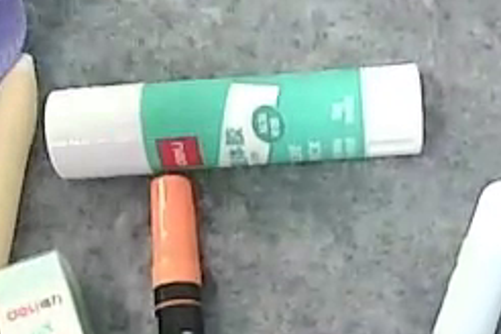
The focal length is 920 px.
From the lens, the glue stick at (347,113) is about 20cm away.
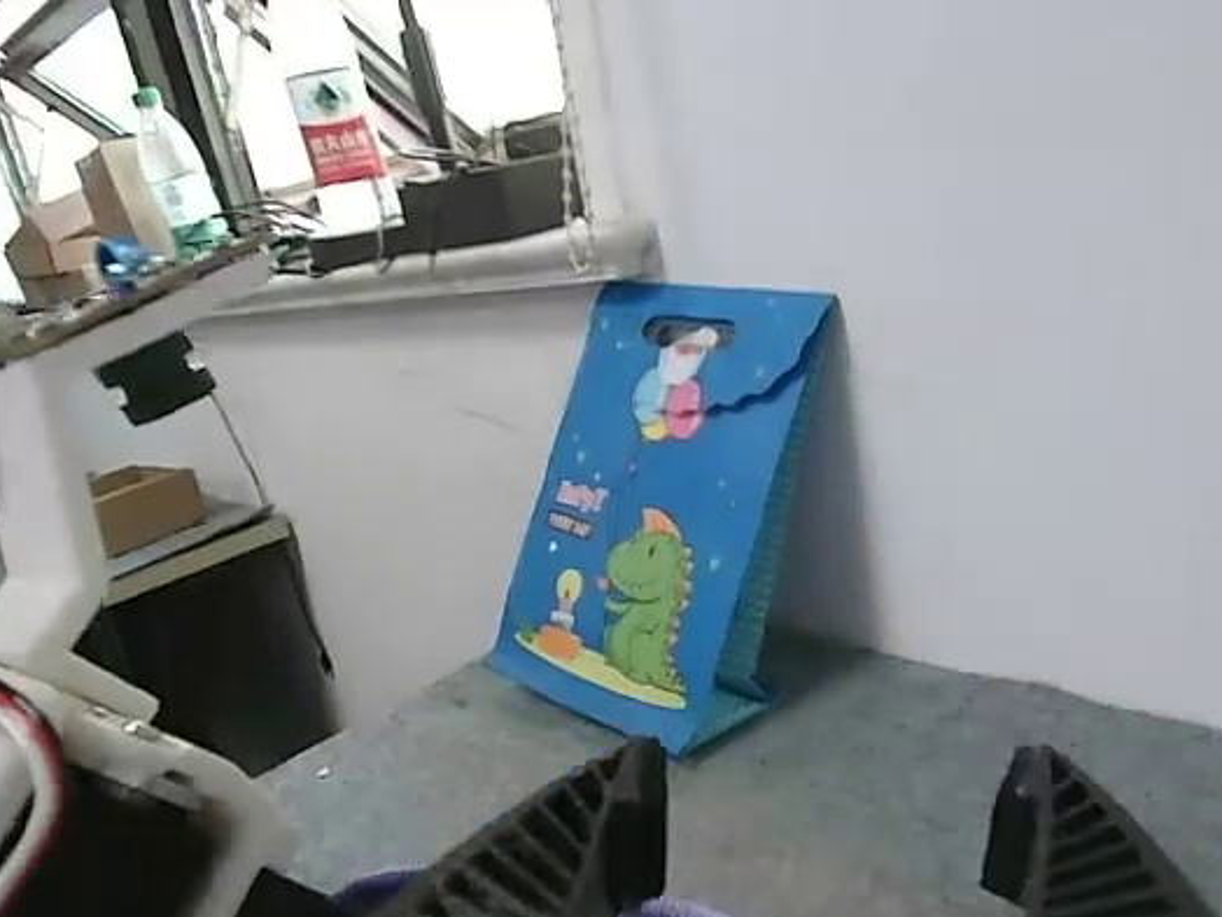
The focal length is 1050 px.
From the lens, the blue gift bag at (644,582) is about 58cm away.
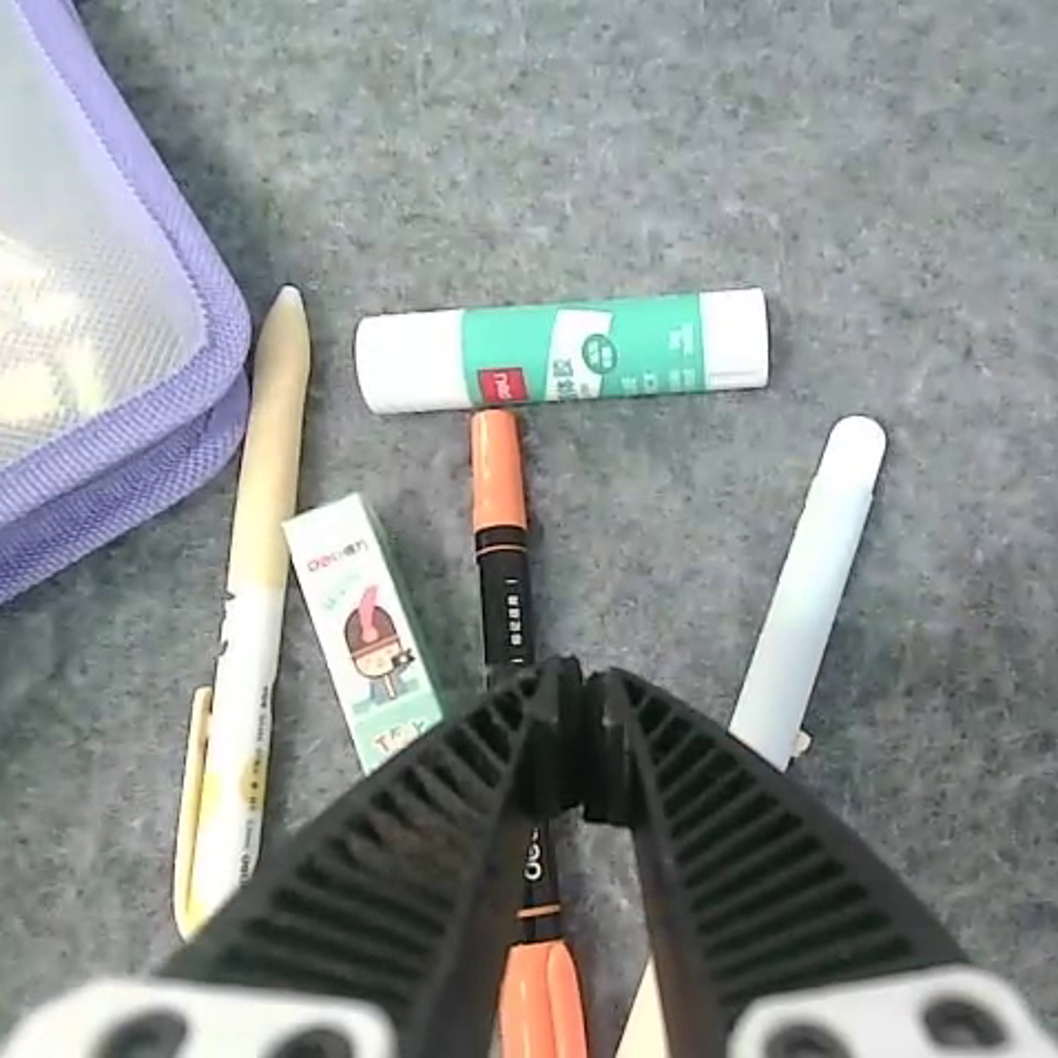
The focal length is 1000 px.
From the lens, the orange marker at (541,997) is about 16cm away.
